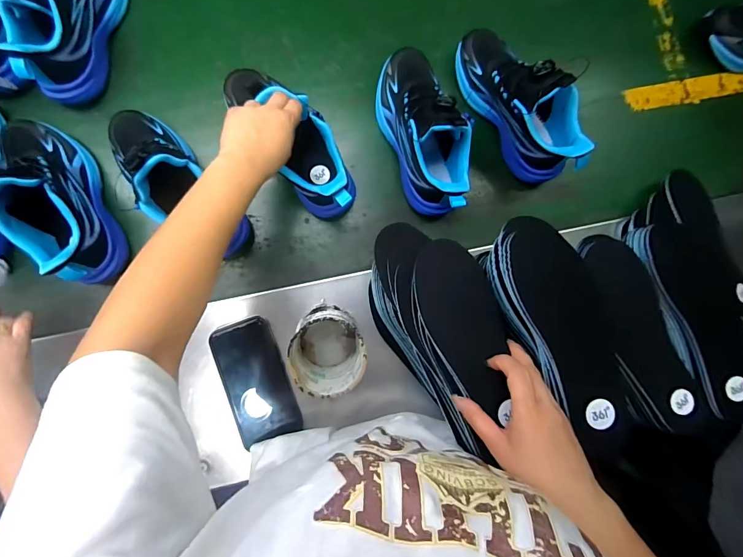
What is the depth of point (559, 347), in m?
0.339
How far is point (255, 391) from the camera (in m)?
0.473
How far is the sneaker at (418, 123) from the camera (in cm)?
49.3
